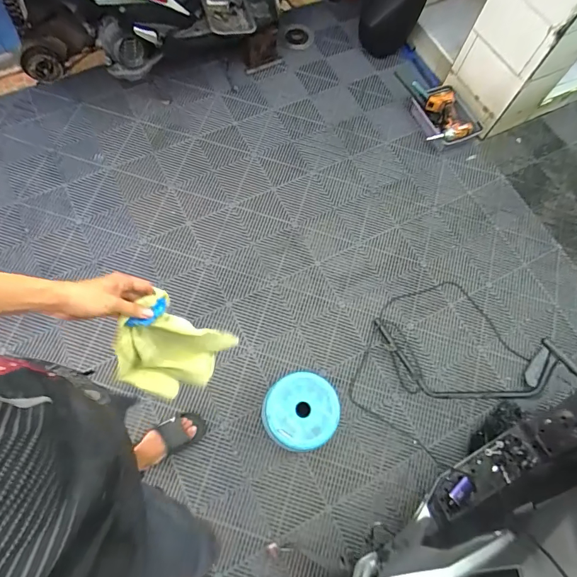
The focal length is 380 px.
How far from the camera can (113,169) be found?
169.9cm

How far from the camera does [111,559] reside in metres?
0.429

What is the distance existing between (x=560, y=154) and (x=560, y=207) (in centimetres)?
29.7

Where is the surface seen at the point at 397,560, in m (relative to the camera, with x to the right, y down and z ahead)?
(0.229, 0.574, 0.801)

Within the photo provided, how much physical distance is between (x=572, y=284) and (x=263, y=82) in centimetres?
172.6

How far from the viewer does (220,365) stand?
1411 millimetres

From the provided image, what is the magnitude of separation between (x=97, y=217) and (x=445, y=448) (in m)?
1.643

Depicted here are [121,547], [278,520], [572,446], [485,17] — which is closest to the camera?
[121,547]

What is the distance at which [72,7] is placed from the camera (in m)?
1.393

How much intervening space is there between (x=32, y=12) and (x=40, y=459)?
5.811ft

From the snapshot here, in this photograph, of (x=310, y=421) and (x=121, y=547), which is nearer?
(x=121, y=547)

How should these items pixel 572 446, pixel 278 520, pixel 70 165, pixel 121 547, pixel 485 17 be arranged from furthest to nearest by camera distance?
pixel 70 165, pixel 485 17, pixel 278 520, pixel 572 446, pixel 121 547

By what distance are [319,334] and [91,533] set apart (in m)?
1.128

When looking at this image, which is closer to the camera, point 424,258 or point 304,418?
point 304,418

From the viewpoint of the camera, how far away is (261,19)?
1.671 meters

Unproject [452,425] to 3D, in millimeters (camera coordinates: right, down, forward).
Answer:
(602, 502, 1393)

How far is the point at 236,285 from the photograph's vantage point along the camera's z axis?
1518 millimetres

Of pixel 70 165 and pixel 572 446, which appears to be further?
pixel 70 165

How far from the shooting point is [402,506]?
1.281m

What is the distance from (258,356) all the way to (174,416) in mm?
355

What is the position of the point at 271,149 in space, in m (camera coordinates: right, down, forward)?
(-0.080, -0.638, 1.746)

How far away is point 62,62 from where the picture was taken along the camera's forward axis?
1654mm

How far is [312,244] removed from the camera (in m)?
1.606
